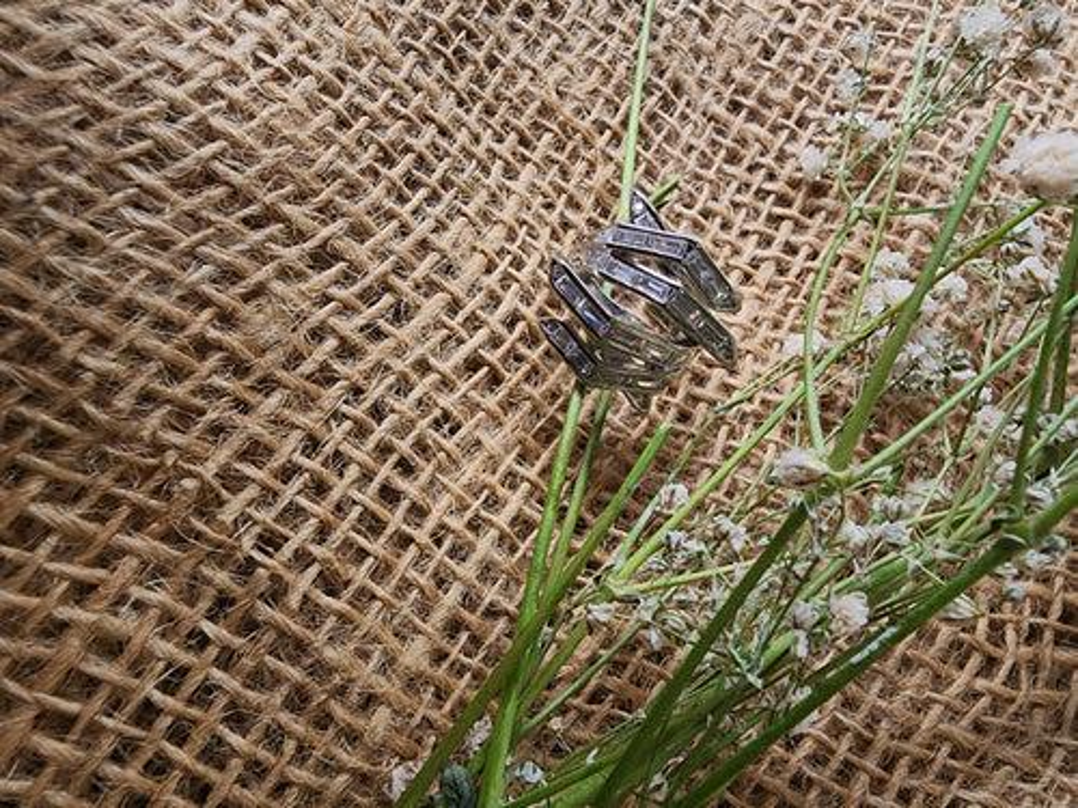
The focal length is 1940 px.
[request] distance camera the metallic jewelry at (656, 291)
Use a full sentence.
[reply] Measured from the camera, the metallic jewelry at (656, 291) is 9.2 inches away.
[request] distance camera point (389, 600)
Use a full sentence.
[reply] Measured from the camera, point (389, 600) is 8.8 inches away.
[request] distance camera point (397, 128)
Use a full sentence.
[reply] Measured from the camera, point (397, 128) is 9.5 inches away.
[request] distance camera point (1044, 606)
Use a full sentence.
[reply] Measured from the camera, point (1044, 606) is 9.7 inches away.
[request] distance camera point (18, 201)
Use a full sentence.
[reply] Measured from the camera, point (18, 201) is 8.0 inches away.
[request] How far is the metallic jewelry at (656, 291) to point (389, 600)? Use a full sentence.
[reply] The direct distance between the metallic jewelry at (656, 291) and point (389, 600) works out to 1.9 inches.
